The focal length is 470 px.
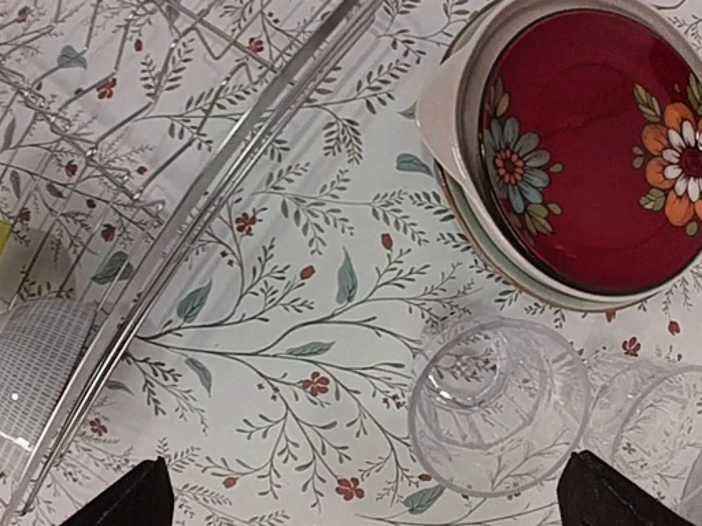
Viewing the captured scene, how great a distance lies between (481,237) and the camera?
23.5 cm

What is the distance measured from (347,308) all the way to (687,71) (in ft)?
0.83

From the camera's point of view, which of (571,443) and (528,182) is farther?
(571,443)

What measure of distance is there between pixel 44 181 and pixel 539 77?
0.33 meters

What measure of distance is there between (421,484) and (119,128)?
12.08 inches

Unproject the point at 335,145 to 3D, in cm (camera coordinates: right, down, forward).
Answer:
(-1.0, -7.0, 27.4)

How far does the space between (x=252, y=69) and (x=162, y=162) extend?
82 mm

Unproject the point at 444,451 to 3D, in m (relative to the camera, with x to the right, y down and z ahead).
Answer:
(0.059, 0.120, 0.278)

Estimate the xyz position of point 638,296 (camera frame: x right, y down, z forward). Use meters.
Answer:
(0.155, 0.019, 0.220)

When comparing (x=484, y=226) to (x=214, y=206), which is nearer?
(x=484, y=226)

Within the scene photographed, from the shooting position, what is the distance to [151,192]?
0.28 m

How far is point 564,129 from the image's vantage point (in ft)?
0.74

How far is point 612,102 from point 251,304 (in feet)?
0.80

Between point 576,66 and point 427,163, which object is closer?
point 576,66

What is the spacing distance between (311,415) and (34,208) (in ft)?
0.79

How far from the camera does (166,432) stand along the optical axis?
0.28 metres

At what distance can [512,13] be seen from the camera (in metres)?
0.21

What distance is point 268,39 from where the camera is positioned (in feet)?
0.90

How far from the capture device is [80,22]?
0.28m

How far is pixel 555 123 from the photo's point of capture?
0.739ft

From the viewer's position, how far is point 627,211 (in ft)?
0.74
